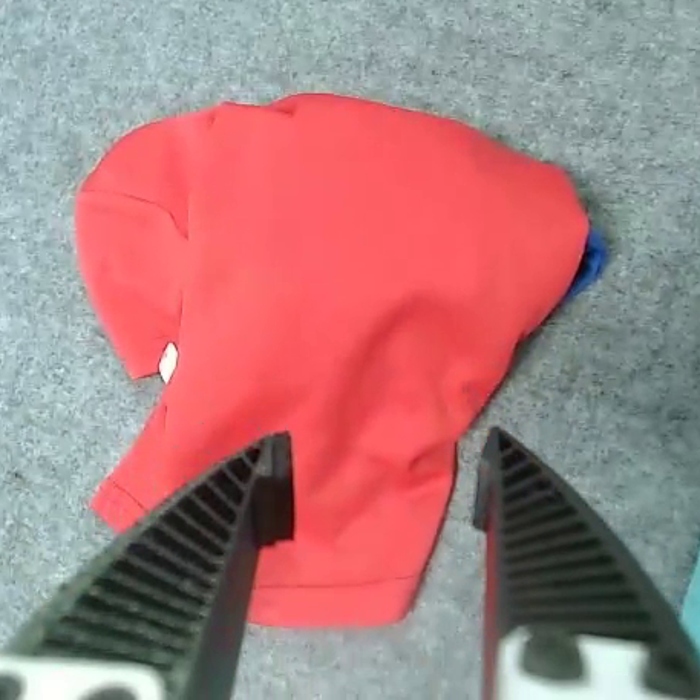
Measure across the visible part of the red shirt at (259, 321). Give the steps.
Real size ≈ 20.3 cm
Edge pixels: (77, 229), (467, 427)
Size in pixels = sqrt((467 - 77)^2 + (427 - 229)^2) = 437 px
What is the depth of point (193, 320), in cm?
27.4
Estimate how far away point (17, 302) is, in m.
0.360
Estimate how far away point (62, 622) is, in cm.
8.3
